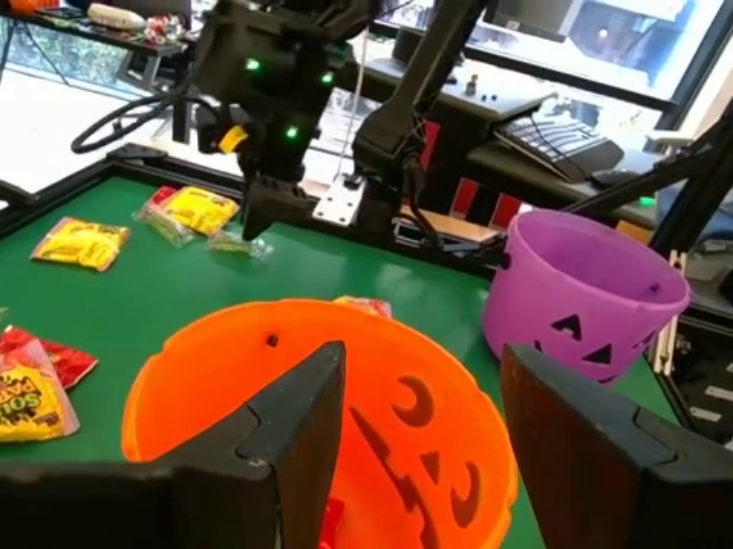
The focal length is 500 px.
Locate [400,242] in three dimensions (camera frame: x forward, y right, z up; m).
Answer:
(0.663, 0.044, 0.043)

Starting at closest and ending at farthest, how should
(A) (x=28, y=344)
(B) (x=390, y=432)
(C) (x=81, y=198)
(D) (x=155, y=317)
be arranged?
1. (B) (x=390, y=432)
2. (A) (x=28, y=344)
3. (D) (x=155, y=317)
4. (C) (x=81, y=198)

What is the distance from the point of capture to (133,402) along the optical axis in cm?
20.6

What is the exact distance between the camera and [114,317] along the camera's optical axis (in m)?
0.439

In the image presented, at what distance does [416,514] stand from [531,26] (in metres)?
0.978

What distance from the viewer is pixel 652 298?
1.641 feet

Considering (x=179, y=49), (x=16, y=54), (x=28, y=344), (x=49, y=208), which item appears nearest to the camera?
(x=28, y=344)

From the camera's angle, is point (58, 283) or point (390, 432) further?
point (58, 283)

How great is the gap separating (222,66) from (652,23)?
3.558 metres

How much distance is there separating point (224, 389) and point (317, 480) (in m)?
0.223

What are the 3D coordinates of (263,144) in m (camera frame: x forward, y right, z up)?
(0.473, -0.098, 0.124)

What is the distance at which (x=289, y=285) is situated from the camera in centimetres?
54.6

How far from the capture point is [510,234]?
0.479m

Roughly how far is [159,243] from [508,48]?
3.206m

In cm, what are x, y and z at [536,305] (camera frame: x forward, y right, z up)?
(44.4, 15.2, -2.7)

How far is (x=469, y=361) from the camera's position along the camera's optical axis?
19.96 inches

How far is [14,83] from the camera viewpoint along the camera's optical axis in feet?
10.451

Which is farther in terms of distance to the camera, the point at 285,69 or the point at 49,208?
the point at 49,208

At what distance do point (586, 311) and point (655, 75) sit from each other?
11.456 feet

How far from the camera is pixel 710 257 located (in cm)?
245.6

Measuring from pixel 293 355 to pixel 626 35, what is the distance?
3654mm

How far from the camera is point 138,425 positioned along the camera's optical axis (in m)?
0.200

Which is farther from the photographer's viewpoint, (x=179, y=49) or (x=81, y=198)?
(x=179, y=49)
